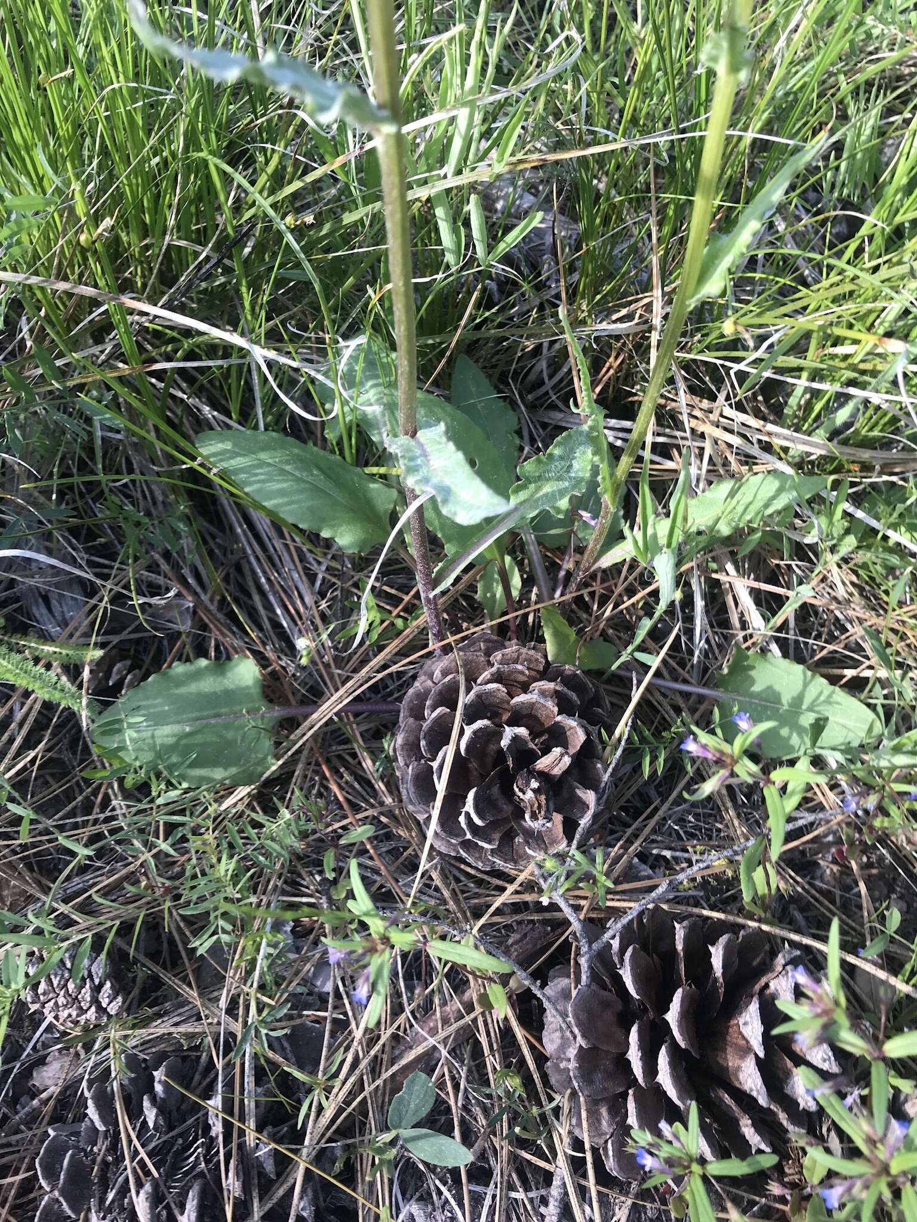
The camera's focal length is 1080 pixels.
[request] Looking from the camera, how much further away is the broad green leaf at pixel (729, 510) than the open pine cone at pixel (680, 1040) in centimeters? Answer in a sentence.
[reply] Compared with the open pine cone at pixel (680, 1040), the broad green leaf at pixel (729, 510) is farther from the lens by 4.9 cm.
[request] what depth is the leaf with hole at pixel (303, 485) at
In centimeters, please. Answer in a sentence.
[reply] In this image, the depth of the leaf with hole at pixel (303, 485) is roughly 36.4 cm.
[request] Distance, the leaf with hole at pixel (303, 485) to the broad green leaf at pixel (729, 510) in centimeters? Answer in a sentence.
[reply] The distance from the leaf with hole at pixel (303, 485) to the broad green leaf at pixel (729, 510) is 14.2 cm.
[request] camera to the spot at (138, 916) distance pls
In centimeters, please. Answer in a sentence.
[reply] The camera is separated from the spot at (138, 916) by 35.1 cm.
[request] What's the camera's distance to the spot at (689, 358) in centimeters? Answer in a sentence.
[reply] The range from the camera to the spot at (689, 358) is 39.4 cm.
